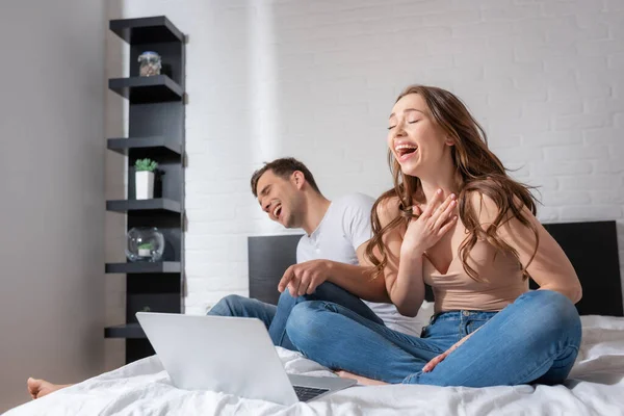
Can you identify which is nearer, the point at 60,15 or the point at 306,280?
the point at 306,280

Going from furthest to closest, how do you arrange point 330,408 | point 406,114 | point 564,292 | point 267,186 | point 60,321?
1. point 60,321
2. point 267,186
3. point 406,114
4. point 564,292
5. point 330,408

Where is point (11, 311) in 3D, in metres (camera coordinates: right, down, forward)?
(-1.23, 0.43, 2.61)

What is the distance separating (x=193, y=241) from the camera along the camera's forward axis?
3.27m

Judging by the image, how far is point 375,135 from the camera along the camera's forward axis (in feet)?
10.4

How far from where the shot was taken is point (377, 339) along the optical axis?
1351 millimetres

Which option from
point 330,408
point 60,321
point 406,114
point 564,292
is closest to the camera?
point 330,408

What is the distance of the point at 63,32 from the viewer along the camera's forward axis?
3.09 metres

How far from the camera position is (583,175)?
9.64 ft

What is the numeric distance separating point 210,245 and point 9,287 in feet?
3.22

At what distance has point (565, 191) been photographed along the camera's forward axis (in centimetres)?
295

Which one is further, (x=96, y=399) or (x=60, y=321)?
(x=60, y=321)

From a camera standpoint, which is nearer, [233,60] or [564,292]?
[564,292]

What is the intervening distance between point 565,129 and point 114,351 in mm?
2498

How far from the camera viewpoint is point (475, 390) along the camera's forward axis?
1.11m

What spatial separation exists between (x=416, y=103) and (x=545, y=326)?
27.8 inches

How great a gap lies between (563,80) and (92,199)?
240 centimetres

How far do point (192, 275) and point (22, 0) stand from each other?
1.49 m

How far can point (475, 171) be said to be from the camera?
1598 mm

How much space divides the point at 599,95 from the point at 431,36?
0.84 metres

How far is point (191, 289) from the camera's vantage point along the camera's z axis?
128 inches

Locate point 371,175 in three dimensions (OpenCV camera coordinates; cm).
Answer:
(30, -16, 314)

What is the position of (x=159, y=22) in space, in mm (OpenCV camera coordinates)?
(-751, -915, 3131)
